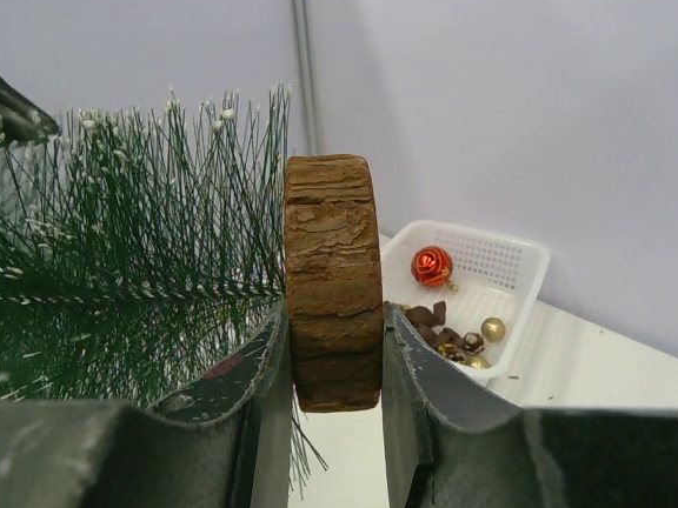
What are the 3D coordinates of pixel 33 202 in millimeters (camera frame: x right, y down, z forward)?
(-106, -18, 163)

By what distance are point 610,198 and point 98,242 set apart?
27.97 inches

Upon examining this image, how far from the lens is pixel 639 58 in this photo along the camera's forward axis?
0.574 m

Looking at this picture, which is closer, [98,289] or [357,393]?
[357,393]

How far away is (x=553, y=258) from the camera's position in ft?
2.554

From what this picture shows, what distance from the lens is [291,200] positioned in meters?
0.132

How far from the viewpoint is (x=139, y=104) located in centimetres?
81.2

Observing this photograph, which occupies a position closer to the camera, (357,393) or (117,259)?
(357,393)

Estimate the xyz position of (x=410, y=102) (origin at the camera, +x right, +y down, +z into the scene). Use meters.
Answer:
(0.136, -0.287, 0.868)

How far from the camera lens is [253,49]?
925 millimetres

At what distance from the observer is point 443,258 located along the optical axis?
2.754 feet

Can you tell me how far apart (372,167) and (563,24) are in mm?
474

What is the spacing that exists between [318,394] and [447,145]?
78.1 centimetres

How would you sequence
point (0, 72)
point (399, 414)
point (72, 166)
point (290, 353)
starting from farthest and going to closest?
point (0, 72)
point (72, 166)
point (290, 353)
point (399, 414)

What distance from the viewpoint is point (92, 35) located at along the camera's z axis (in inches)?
28.65

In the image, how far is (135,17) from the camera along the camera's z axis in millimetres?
759

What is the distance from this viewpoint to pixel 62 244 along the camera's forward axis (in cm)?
16.3

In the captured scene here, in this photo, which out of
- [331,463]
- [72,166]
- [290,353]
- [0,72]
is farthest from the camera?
[0,72]

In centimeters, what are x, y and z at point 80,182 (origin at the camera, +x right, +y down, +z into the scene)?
(-8.9, -2.4, 16.0)

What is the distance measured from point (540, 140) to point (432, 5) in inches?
11.33

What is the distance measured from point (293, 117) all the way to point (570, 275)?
2.197 feet

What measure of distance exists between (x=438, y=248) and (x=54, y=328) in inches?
29.48

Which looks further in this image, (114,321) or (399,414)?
(114,321)
